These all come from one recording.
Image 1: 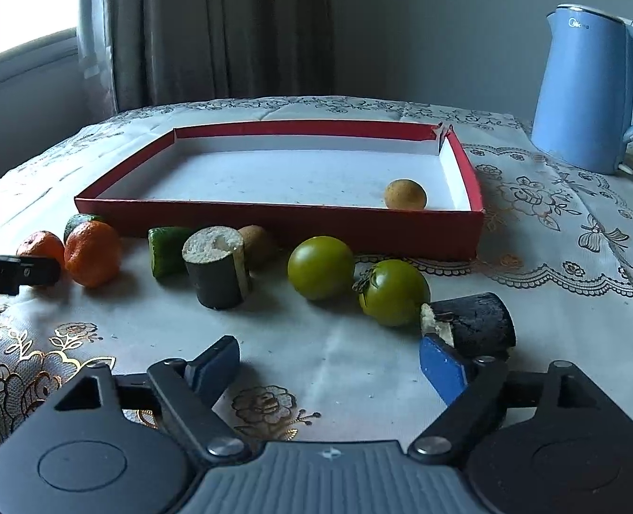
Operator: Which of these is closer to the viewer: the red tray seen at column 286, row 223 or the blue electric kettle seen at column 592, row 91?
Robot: Between the red tray seen at column 286, row 223 and the blue electric kettle seen at column 592, row 91, the lens is nearest to the red tray.
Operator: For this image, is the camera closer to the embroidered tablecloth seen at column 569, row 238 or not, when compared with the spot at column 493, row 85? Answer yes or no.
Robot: yes
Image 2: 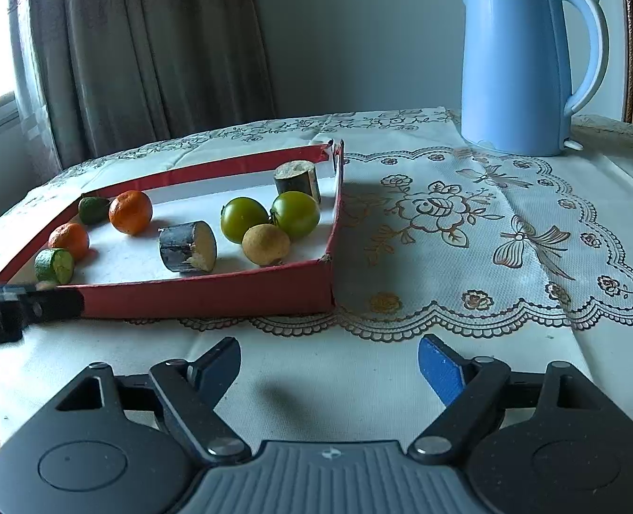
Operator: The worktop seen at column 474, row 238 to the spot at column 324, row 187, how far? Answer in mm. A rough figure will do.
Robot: The distance from the worktop seen at column 474, row 238 to the spot at column 324, row 187 is 145 millimeters.
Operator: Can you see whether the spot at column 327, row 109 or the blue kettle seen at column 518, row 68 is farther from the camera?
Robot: Comparing the spot at column 327, row 109 with the blue kettle seen at column 518, row 68, the object at greater depth is the spot at column 327, row 109.
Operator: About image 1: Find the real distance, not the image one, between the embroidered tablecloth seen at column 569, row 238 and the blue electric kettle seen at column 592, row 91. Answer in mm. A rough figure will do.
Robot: Measured in 3D, the distance from the embroidered tablecloth seen at column 569, row 238 to the blue electric kettle seen at column 592, row 91 is 262 millimeters.
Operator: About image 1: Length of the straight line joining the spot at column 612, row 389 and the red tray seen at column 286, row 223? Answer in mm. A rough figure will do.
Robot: Measured point to point, the spot at column 612, row 389 and the red tray seen at column 286, row 223 are 209 millimeters apart.
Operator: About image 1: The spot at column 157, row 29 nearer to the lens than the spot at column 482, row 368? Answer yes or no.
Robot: no
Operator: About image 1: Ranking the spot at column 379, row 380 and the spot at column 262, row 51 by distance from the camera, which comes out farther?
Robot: Of the two, the spot at column 379, row 380 and the spot at column 262, row 51, the farther is the spot at column 262, row 51.
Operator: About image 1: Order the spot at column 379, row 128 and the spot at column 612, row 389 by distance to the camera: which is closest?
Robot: Depth-wise, of the spot at column 379, row 128 and the spot at column 612, row 389, the nearer is the spot at column 612, row 389.
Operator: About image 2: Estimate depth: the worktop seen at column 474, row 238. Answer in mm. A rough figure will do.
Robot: The distance from the camera to the worktop seen at column 474, row 238 is 228 millimeters.
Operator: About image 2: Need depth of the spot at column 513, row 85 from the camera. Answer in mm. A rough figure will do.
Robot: The estimated depth of the spot at column 513, row 85 from the camera is 320 millimeters.
